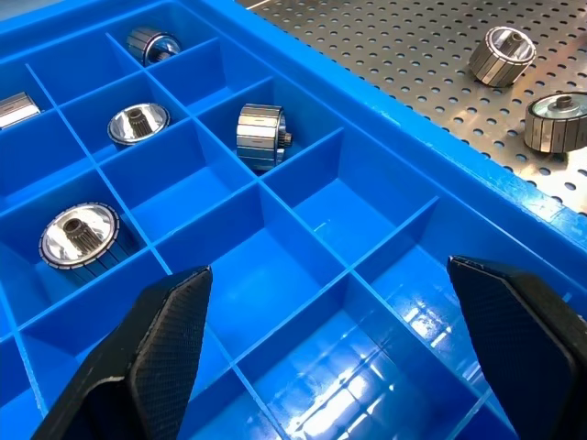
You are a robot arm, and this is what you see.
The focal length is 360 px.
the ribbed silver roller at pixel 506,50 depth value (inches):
10
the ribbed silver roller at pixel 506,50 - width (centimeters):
5
